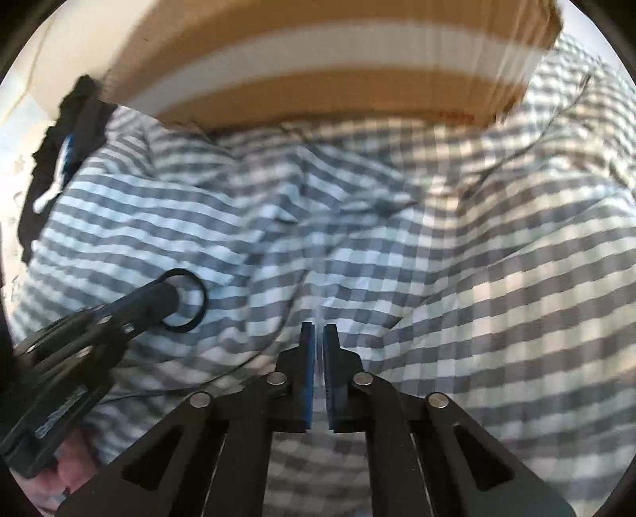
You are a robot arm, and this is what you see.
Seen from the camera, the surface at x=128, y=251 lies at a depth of 0.136 metres.
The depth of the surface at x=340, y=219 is 0.172 metres.
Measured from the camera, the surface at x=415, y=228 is 0.161 metres away.
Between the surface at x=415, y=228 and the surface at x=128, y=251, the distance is 0.207 metres.
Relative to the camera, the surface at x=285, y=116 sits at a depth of 0.157 metres.
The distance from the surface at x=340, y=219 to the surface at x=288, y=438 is 0.150 metres.
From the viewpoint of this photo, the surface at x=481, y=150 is 0.134 metres away.
